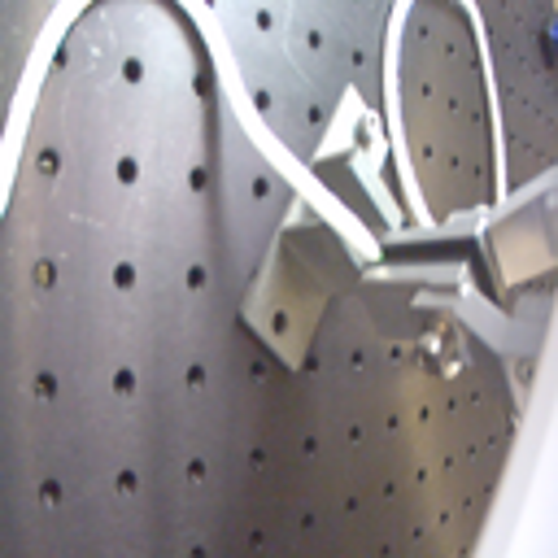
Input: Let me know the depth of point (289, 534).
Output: 17.5 cm.
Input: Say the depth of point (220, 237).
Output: 15.5 cm.
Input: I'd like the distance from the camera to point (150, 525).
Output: 14.1 cm.
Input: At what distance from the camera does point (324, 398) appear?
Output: 18.4 cm.
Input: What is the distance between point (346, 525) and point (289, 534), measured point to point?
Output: 3.1 cm.
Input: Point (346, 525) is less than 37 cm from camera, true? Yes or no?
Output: Yes.
